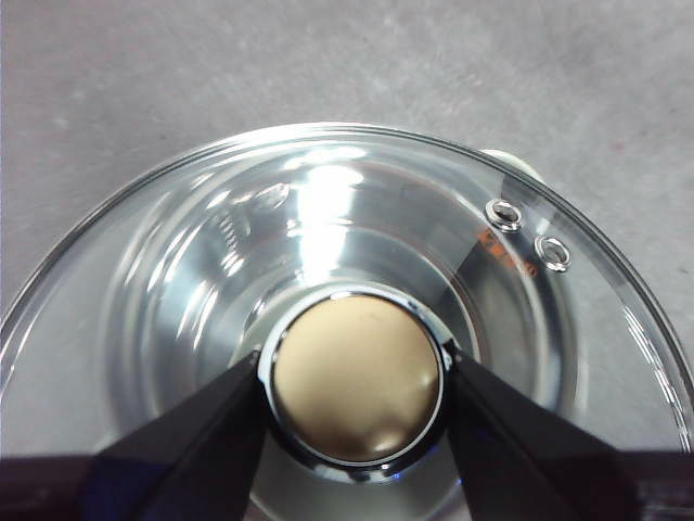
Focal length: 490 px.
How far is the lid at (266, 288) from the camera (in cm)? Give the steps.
Physical size ~ 22.1 cm
Opposite edges: (24, 290), (643, 285)
Size in the image = sqrt((643 - 24)**2 + (290 - 285)**2) = 619 px
Distance from the camera = focal length * physical size / size in the image = 490 * 22.1 / 619 = 17.5 cm
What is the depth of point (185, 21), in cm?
50.4
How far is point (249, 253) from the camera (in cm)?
20.3
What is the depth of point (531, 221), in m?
0.196
